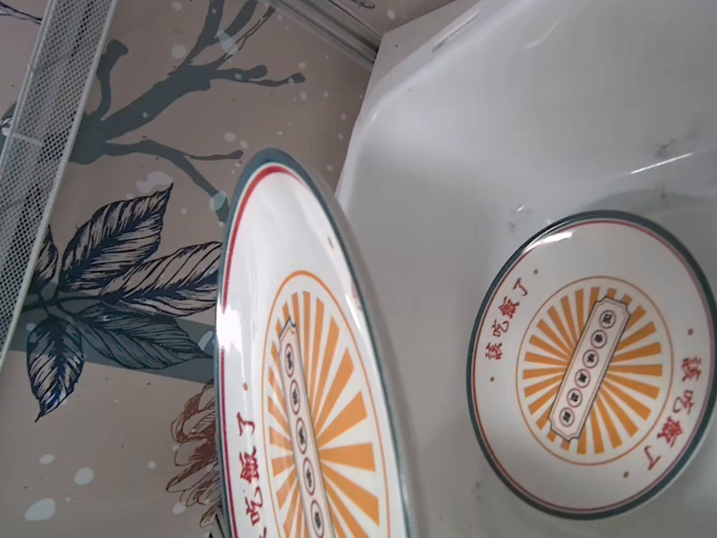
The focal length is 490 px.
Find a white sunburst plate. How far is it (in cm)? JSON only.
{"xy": [595, 335], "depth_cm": 30.6}
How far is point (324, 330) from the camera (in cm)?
13.9
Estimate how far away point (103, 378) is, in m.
0.68
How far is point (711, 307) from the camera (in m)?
0.25
